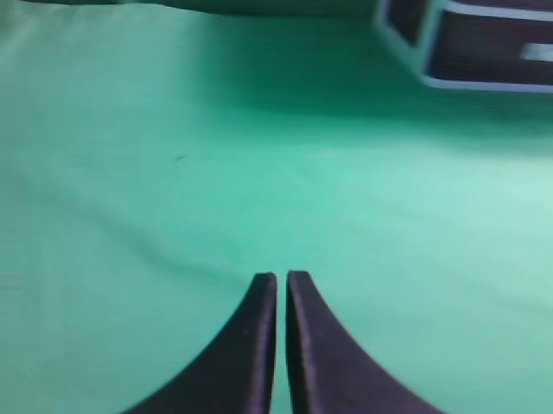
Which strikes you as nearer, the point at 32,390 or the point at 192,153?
the point at 32,390

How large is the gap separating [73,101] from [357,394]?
44.2 cm

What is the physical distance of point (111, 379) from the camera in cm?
22.4

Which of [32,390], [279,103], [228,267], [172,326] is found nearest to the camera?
[32,390]

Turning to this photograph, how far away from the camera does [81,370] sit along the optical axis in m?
0.227

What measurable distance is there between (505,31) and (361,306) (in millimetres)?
420

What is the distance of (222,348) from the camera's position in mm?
79

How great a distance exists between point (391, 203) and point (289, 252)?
4.25 inches

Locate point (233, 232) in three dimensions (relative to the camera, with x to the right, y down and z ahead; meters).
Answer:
(-0.032, 0.029, 0.313)

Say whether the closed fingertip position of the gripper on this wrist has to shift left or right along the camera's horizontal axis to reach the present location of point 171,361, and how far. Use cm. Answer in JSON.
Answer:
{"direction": "left", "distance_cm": 6.0}

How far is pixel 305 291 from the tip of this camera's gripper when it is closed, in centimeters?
1.9

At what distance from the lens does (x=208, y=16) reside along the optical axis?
658mm

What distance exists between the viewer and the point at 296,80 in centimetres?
52.2

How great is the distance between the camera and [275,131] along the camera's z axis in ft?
1.395

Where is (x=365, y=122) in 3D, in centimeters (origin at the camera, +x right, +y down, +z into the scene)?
(9.5, -7.6, 45.9)

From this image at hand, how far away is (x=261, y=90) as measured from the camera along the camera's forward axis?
0.493m

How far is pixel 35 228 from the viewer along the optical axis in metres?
0.297

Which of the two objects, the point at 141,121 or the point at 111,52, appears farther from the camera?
the point at 111,52

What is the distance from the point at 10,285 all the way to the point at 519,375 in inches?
12.10

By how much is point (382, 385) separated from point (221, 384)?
2.5 centimetres

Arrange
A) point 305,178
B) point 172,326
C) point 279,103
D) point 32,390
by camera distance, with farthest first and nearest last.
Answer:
point 279,103
point 305,178
point 172,326
point 32,390

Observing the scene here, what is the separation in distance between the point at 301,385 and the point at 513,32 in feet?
1.872

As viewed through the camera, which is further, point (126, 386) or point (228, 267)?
point (228, 267)

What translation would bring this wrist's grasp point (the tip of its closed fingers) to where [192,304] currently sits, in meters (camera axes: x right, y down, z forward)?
(-0.055, 0.037, 0.143)

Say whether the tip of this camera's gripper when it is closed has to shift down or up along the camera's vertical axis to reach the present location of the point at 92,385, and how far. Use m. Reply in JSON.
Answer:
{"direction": "down", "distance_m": 0.068}

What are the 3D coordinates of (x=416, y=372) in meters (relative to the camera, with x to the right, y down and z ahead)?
(0.079, 0.103, 0.245)

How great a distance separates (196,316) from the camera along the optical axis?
0.257 meters
